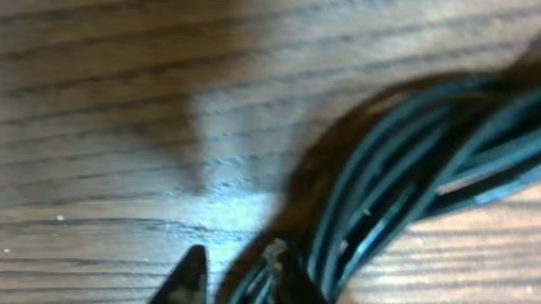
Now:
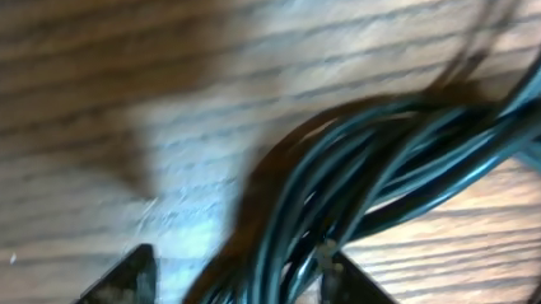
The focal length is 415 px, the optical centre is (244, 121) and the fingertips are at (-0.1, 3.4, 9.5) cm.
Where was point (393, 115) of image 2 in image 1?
[470, 92]
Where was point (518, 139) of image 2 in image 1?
out of view
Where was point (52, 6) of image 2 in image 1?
out of view
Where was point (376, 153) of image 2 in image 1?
[451, 131]
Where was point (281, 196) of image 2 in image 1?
[342, 170]
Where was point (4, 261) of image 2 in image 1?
[52, 218]
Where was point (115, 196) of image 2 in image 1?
[166, 162]
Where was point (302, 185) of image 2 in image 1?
[367, 162]
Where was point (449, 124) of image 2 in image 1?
[536, 103]
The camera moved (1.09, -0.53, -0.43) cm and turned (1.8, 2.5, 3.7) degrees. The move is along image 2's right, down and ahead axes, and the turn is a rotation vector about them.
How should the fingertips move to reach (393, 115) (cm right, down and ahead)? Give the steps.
In image 1: (470, 92)
Lens distortion: small
Without the rotation = (470, 92) rotated by (-1.8, -2.5, -3.7) degrees = (445, 92)
Disparity in x = 445 − 393 = 52 px
Pixels from centre = 445 − 244 = 201 px
Depth = (focal length × move right − pixels from centre × move ahead) / disparity = (415 × 1.09 − 201 × (-0.43)) / 52 = (452.35 − (-86.43)) / 52 = 538.78 / 52 = 10.4 cm
Right of the camera = (x − centre x) × depth / focal length = (393 − 244) × 10.4 / 415 = 3.7 cm
Down from the camera = (y − centre y) × depth / focal length = (115 − 121) × 10.4 / 415 = -0.2 cm
Offset = (right, down, depth) − fingertips = (3.7, -0.2, 10.4) − (-0.1, 3.4, 9.5) = (3.8, -3.6, 0.9) cm
Would the fingertips close on that exact spot? no
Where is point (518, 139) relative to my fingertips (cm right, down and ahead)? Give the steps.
In image 1: out of view, so can't triangulate
Depth by eye ≈ 9.9 cm
Right of the camera = (x − centre x) × depth / focal length = (518 − 244) × 9.9 / 415 = 6.5 cm
Down from the camera = (y − centre y) × depth / focal length = (139 − 121) × 9.9 / 415 = 0.4 cm
Offset = (right, down, depth) − fingertips = (6.5, 0.4, 9.9) − (-0.1, 3.4, 9.5) = (6.6, -3.0, 0.4) cm
Would the fingertips close on that exact spot? no
